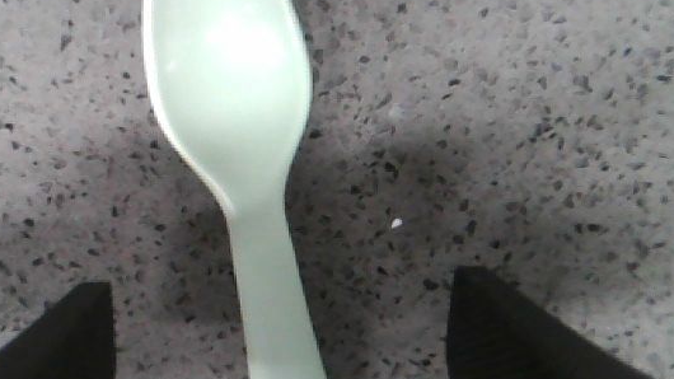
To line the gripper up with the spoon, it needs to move 0.4 inches to the left.
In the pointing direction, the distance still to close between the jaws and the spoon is 1.0 inches.
